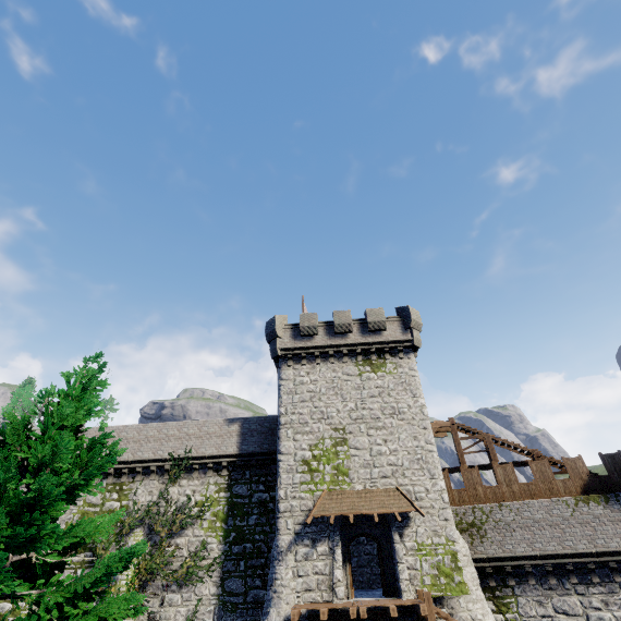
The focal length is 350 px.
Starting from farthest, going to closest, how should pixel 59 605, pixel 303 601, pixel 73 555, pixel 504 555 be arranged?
1. pixel 504 555
2. pixel 303 601
3. pixel 73 555
4. pixel 59 605

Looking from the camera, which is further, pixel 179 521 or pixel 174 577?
pixel 179 521

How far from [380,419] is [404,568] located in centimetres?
766

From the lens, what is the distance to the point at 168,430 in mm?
25717

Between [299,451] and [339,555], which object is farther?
[299,451]

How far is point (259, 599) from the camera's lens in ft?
66.0

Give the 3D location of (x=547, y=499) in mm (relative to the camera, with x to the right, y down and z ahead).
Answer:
(13694, 11050, 20085)

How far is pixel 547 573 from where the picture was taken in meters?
18.7

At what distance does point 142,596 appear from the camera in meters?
6.22

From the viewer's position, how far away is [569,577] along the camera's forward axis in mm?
18347

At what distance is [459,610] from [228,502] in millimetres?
14175

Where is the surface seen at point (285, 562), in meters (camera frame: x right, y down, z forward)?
(-1.28, 13.44, 18.54)

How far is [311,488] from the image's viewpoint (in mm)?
20563

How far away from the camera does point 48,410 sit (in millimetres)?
6709

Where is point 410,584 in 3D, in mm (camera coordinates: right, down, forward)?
(5040, 13936, 17650)

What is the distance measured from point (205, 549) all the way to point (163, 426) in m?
8.63

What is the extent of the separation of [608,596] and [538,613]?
3.51m

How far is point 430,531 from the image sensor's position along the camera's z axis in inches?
745

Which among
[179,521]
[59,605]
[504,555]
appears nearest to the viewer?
[59,605]

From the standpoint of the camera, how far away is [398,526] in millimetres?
19151

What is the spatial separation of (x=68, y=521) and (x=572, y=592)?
30.0m

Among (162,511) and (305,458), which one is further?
(162,511)

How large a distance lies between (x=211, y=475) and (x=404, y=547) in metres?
13.0
